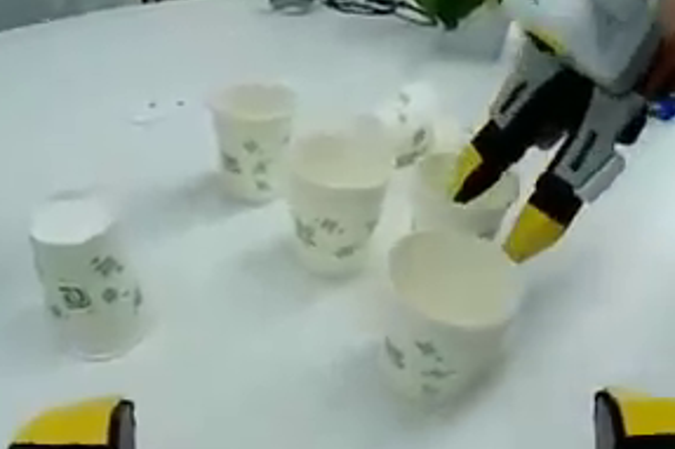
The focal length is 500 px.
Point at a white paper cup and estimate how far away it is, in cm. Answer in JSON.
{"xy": [457, 290], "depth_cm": 23.9}
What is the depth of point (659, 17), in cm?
23.3
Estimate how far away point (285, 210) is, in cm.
42.1
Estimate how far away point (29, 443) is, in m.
0.072
